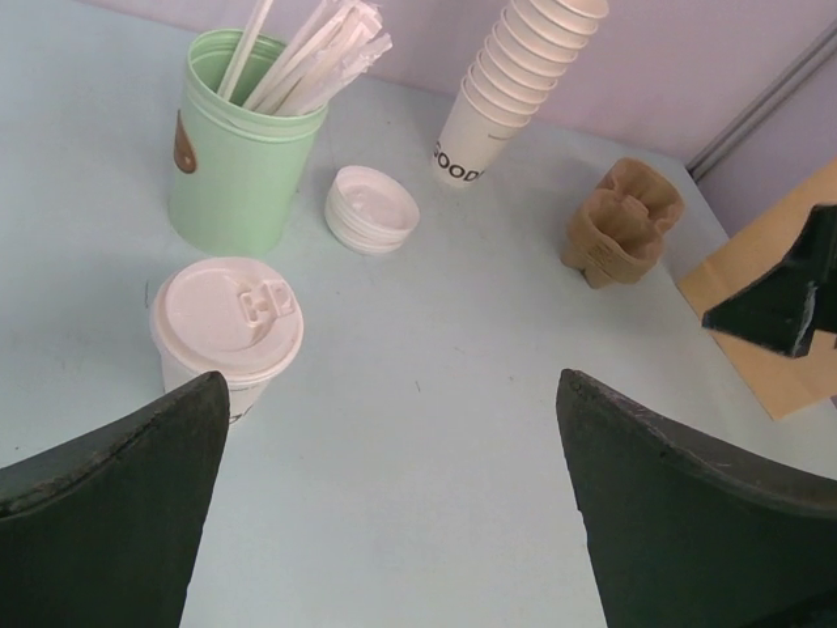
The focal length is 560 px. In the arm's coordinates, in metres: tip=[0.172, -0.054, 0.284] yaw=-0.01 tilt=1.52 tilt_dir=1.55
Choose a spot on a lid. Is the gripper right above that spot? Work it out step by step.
Lid: at (230, 321)
Where the gripper would land: (233, 586)
Error right in the image ≈ -0.039 m
Error up in the image ≈ 0.123 m
Image right, in the arm's axes = (cos(yaw), sin(yaw)) = (cos(-0.01), sin(-0.01)) = (1.000, -0.010)
Image up, in the arm's axes = (-sin(yaw), cos(yaw)) = (0.010, 1.000)
Move = error right × image right + error up × image up = -0.039 × (1.000, -0.010) + 0.123 × (0.010, 1.000) = (-0.038, 0.123) m
Target = tip + move = (0.172, -0.054) + (-0.038, 0.123) = (0.134, 0.069) m
Length of the move = √((-0.038)² + 0.123²) = 0.129 m
Lined up (within 0.02 m)? 0.129 ≥ 0.02, so no
